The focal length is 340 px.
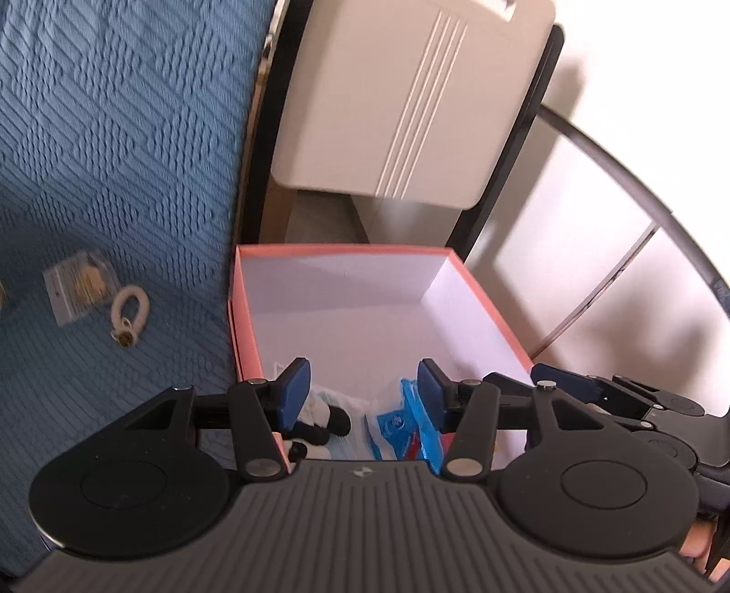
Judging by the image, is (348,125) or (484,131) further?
(484,131)

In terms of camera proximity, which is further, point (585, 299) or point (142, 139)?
point (585, 299)

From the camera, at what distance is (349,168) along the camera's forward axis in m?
0.36

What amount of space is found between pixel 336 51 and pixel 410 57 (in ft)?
0.26

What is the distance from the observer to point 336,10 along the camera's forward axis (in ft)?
0.77

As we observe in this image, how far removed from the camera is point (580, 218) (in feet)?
1.42

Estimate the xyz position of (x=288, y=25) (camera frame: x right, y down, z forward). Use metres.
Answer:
(-0.068, -0.232, 0.230)

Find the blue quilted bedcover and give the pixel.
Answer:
(114, 160)

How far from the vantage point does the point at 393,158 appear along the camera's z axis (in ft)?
1.21

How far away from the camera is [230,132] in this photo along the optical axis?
27.7cm

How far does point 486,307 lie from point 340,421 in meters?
0.23

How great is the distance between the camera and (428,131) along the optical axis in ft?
1.18

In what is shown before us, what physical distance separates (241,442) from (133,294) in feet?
1.29

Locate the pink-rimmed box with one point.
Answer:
(484,292)

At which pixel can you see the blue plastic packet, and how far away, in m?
(406, 422), 0.338 m

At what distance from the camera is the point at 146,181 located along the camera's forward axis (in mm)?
284

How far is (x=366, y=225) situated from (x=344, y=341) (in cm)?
83.4

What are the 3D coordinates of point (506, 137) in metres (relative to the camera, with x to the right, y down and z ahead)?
(0.187, -0.204, 0.399)

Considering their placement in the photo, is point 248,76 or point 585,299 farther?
point 585,299

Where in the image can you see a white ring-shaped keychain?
(130, 313)

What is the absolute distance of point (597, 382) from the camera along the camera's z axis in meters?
0.19

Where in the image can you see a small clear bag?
(78,288)
